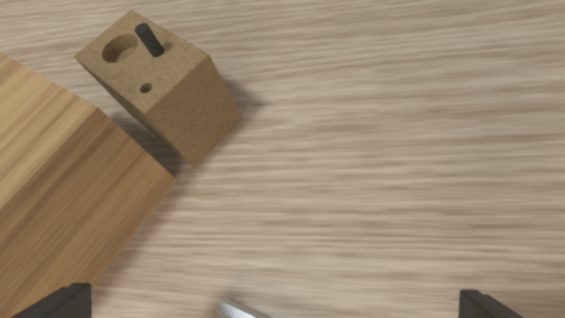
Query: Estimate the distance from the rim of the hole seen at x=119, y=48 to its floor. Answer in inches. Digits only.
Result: 0.4
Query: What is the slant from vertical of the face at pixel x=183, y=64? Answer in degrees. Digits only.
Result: 90
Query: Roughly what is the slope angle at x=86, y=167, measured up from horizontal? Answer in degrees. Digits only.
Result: 90
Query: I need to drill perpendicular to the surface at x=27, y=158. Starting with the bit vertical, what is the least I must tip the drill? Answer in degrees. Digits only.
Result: 0
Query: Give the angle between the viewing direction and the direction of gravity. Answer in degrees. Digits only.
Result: 31
